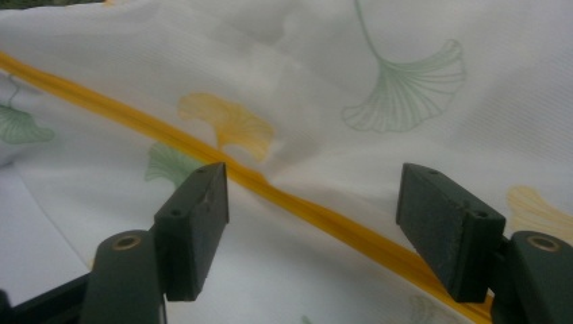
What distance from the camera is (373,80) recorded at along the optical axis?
0.129 metres

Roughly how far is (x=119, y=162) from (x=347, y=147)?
131mm

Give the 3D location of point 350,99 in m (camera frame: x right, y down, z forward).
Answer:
(0.029, -0.028, 0.131)

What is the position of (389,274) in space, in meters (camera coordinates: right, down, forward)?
(0.035, 0.038, 0.099)

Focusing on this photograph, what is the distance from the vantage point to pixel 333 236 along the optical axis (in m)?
0.106

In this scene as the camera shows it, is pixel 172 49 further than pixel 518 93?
Yes

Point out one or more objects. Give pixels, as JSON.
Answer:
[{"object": "orange zipper", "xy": [304, 203]}]

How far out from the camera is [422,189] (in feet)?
0.280

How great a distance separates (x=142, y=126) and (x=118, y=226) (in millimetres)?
55

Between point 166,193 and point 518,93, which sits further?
point 166,193

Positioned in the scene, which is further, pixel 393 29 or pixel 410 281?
pixel 393 29

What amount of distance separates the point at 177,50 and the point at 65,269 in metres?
0.121

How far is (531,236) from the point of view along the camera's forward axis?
0.220 feet

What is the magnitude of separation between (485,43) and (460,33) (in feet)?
0.036

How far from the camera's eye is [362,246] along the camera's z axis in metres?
0.102

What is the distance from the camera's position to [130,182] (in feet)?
0.538

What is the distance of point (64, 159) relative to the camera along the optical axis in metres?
0.178

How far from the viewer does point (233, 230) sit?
5.07 inches
